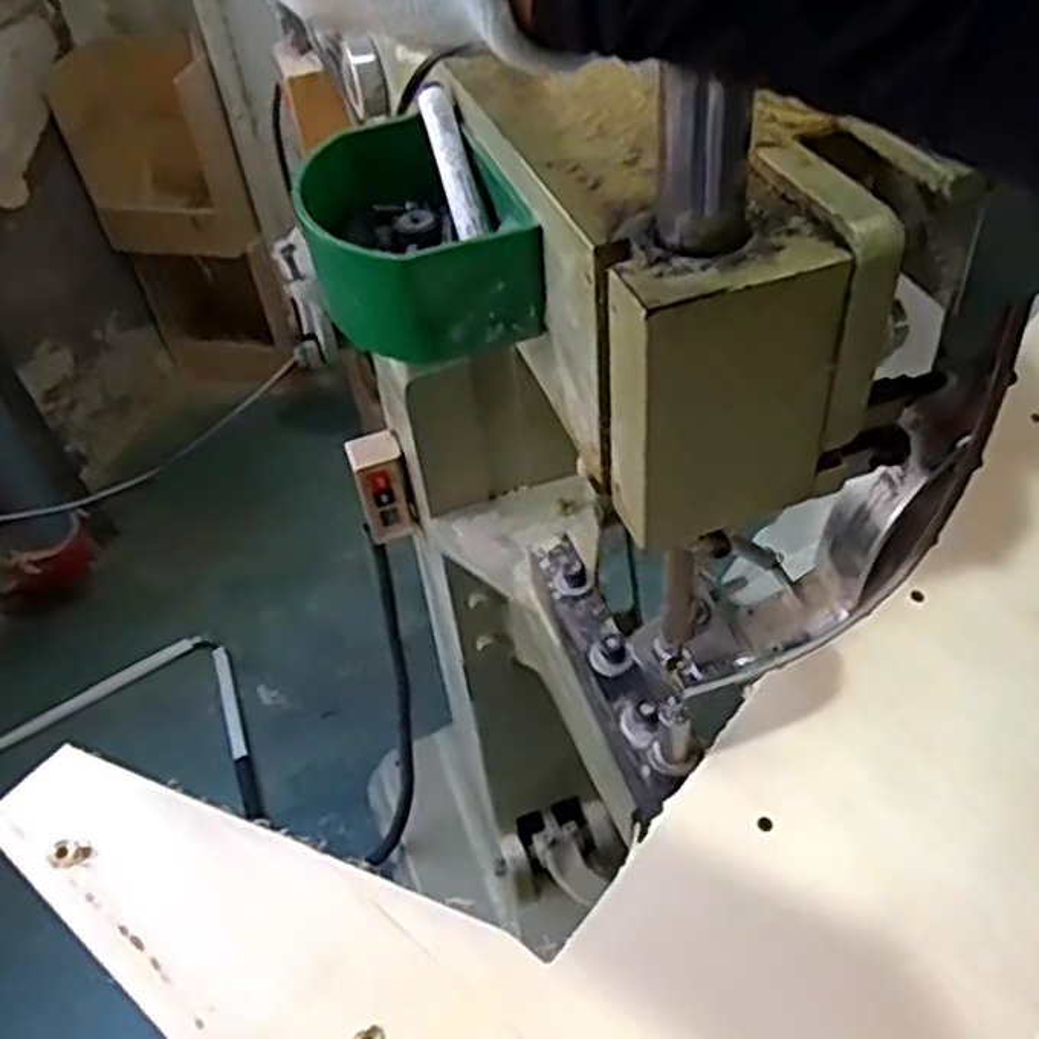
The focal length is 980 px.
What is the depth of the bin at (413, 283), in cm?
47.4
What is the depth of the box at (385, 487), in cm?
100.1
